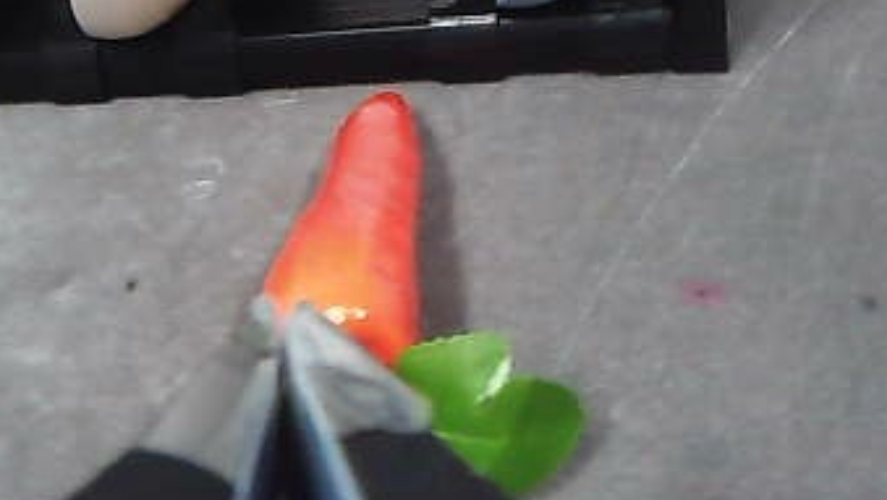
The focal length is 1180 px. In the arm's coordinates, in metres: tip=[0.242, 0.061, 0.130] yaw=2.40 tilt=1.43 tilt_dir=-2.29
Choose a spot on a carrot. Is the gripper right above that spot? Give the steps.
Carrot: at (359, 236)
Spot straight below the gripper: below the image
Error right in the image ≈ 0.003 m
Error up in the image ≈ 0.137 m
Image right, in the arm's axes = (cos(yaw), sin(yaw)) = (cos(2.40), sin(2.40)) = (-0.737, 0.675)
Image up, in the arm's axes = (-sin(yaw), cos(yaw)) = (-0.675, -0.737)
Move = error right × image right + error up × image up = 0.003 × (-0.737, 0.675) + 0.137 × (-0.675, -0.737) = (-0.095, -0.099) m
Target = tip + move = (0.242, 0.061) + (-0.095, -0.099) = (0.147, -0.038) m
Distance to move = √((-0.095)² + (-0.099)²) = 0.137 m
Lined up (within 0.02 m)? 0.137 ≥ 0.02, so no
